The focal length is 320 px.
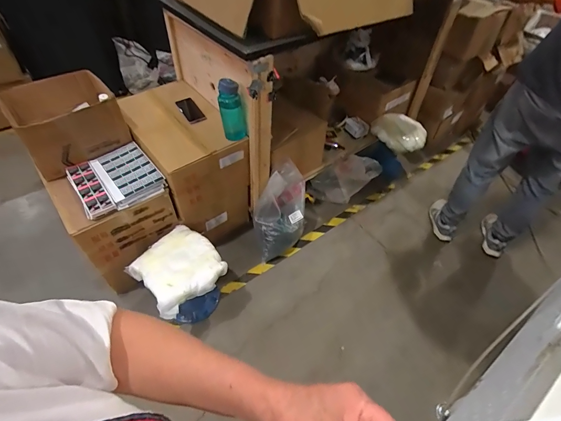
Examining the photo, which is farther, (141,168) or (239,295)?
(239,295)

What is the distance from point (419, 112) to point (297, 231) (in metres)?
1.321

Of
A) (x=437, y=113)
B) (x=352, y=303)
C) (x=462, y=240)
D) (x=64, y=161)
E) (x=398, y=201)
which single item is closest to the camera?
(x=64, y=161)

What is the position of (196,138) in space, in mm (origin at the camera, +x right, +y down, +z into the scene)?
(-378, -320, 1443)

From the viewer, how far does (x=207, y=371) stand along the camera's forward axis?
0.912ft

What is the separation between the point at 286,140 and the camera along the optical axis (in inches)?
56.94

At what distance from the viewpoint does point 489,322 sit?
4.617 ft

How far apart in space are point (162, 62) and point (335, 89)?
1.372 m

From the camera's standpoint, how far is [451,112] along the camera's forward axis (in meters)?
2.126

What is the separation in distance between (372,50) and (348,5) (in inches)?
43.70

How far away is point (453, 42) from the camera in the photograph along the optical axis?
1.782m

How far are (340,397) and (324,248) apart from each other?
53.18 inches

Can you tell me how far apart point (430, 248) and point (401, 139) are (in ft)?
1.933

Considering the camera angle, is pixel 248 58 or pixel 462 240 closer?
pixel 248 58

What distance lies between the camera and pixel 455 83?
6.654ft

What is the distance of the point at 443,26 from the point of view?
5.695 ft

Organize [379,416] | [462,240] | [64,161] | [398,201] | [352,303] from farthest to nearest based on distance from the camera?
[398,201], [462,240], [352,303], [64,161], [379,416]

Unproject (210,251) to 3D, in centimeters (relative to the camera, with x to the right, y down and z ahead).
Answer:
(-25.8, 15.2, 119.5)

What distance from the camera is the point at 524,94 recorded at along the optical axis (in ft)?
3.715

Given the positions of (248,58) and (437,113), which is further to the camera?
(437,113)

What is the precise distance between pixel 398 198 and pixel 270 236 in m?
0.867

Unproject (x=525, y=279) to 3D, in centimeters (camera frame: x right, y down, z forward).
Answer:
(118.2, 33.1, 156.4)

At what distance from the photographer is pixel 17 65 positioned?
182.5cm
